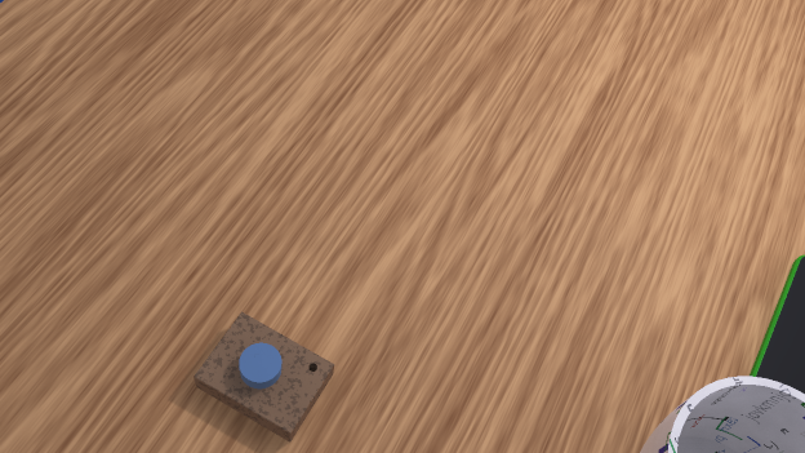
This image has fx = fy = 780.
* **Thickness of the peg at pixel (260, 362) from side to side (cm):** 2.5
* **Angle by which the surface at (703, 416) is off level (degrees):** 82
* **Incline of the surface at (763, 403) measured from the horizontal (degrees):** 88
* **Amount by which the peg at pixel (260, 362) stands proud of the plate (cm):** 1.1
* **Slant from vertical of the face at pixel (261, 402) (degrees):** 90
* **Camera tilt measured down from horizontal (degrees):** 58
